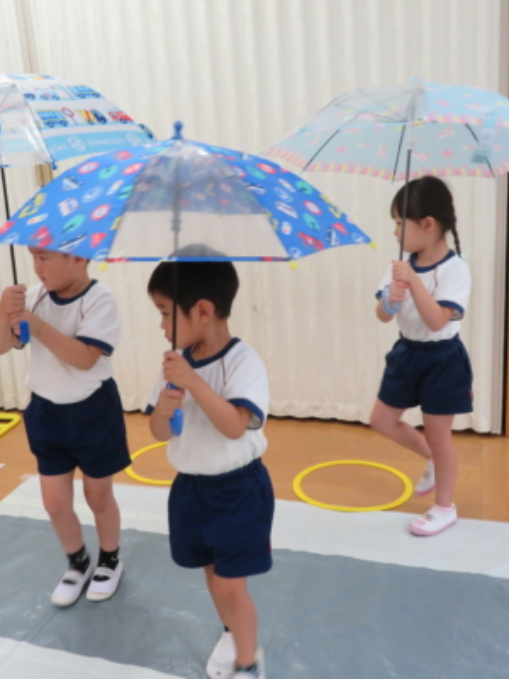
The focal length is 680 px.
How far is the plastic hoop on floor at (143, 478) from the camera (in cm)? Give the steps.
Opposite edges: (126, 474), (166, 443)
True size ≈ 22.0 cm
Size in pixels = √((166 − 126)² + (474 − 443)²) = 51 px
Distance from the camera = focal length × true size / size in pixels = 680 × 22.0 / 51 = 293.3 cm
